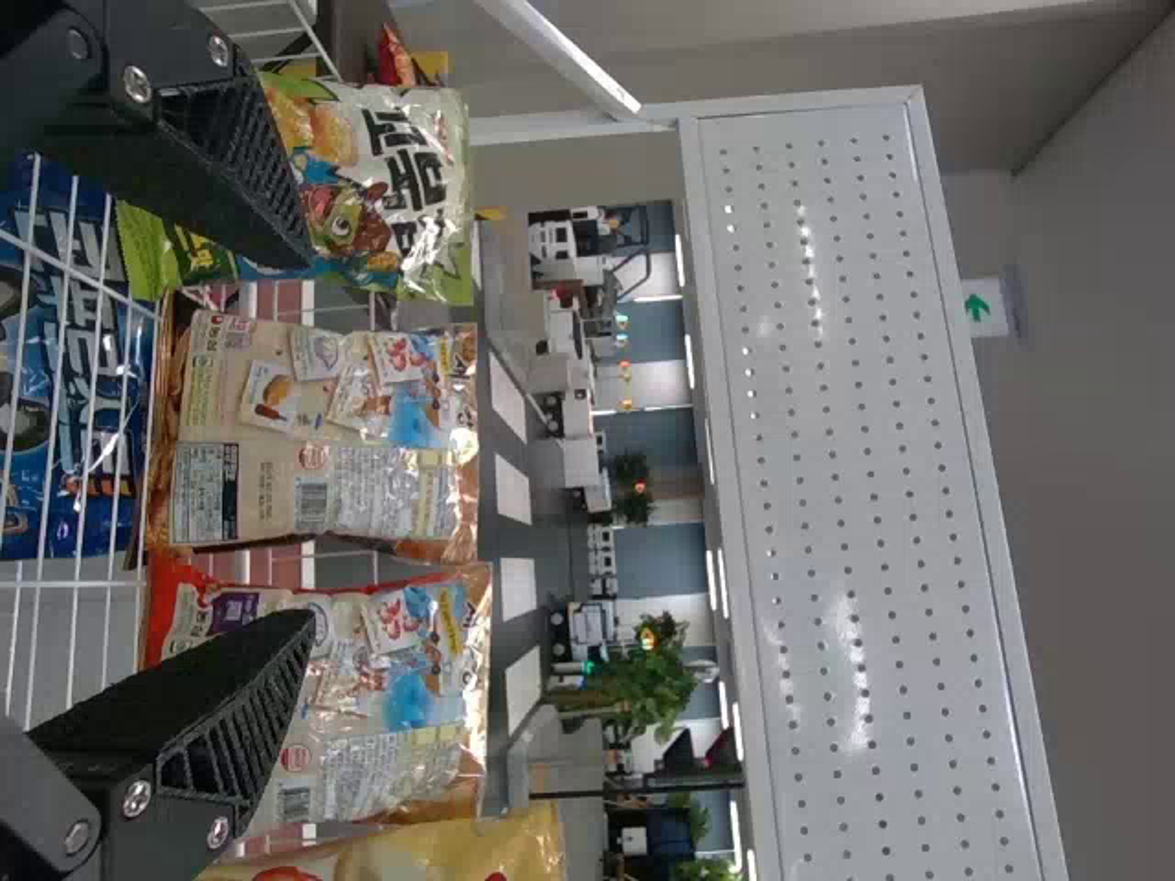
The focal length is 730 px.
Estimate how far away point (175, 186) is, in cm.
11.9
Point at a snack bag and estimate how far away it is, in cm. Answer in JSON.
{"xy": [386, 742], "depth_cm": 41.7}
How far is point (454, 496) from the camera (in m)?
0.487
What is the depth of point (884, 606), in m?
0.483
